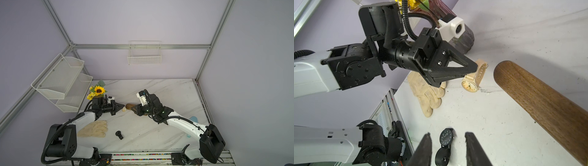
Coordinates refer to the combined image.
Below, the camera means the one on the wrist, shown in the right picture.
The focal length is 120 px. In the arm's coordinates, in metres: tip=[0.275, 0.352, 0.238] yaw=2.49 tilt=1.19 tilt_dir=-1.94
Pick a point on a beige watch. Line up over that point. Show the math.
Beige watch: pixel (470, 83)
Spot straight below the gripper: (513, 156)
Offset right in the image: about -0.012 m
Offset up in the image: about 0.089 m
Image right, in the arm's axes = (cos(yaw), sin(yaw)) = (cos(2.49), sin(2.49)) = (-0.795, 0.606)
Image up, in the arm's axes = (-sin(yaw), cos(yaw)) = (-0.606, -0.795)
Move = offset right * image right + offset up * image up = -0.012 * (-0.795, 0.606) + 0.089 * (-0.606, -0.795) = (-0.044, -0.078) m
New position = tip + move = (0.275, 0.352) + (-0.044, -0.078) = (0.231, 0.274) m
Length of the move = sqrt((-0.044)^2 + (-0.078)^2) = 0.090 m
Already lined up (within 0.02 m)? 0.090 >= 0.02, so no
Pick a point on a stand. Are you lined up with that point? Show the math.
Stand: pixel (549, 106)
Spot straight below the gripper: (513, 156)
Offset right in the image: about 0.081 m
Offset up in the image: about 0.048 m
Image right, in the arm's axes = (cos(yaw), sin(yaw)) = (cos(2.49), sin(2.49)) = (-0.795, 0.606)
Image up, in the arm's axes = (-sin(yaw), cos(yaw)) = (-0.606, -0.795)
Move = offset right * image right + offset up * image up = 0.081 * (-0.795, 0.606) + 0.048 * (-0.606, -0.795) = (-0.093, 0.011) m
New position = tip + move = (0.275, 0.352) + (-0.093, 0.011) = (0.182, 0.363) m
Length of the move = sqrt((-0.093)^2 + 0.011^2) = 0.094 m
Lined up (within 0.02 m)? 0.094 >= 0.02, so no
